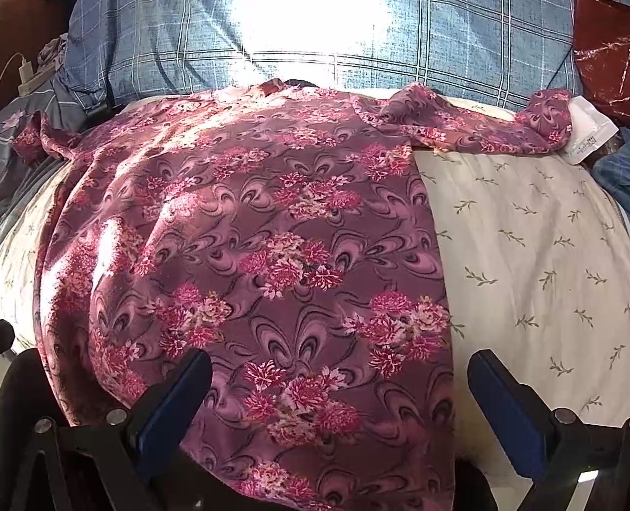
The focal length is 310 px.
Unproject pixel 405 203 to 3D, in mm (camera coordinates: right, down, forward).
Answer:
(75, -43, 244)

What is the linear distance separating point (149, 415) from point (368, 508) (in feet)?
0.448

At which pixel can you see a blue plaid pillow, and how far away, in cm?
(331, 20), 38.5 cm

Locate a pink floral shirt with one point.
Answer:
(252, 239)

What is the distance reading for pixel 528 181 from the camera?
26.7 centimetres

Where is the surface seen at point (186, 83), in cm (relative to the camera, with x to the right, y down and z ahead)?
(-24.7, -32.4, 47.7)

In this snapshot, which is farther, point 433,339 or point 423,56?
point 423,56

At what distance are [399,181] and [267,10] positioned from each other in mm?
407

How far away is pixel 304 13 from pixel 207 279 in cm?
45.1

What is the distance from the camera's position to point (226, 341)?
189 mm

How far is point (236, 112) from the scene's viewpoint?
1.261ft

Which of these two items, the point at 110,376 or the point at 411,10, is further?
the point at 411,10

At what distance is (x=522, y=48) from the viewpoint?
1.123 feet

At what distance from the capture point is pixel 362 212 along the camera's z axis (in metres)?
0.237

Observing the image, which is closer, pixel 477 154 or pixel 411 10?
pixel 477 154

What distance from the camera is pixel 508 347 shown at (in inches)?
6.85

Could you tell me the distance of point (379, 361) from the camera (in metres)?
0.176

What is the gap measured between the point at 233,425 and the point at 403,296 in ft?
0.458

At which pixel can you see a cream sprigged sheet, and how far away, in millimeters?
(546,259), 207 millimeters

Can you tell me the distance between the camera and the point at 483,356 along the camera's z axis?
95 millimetres
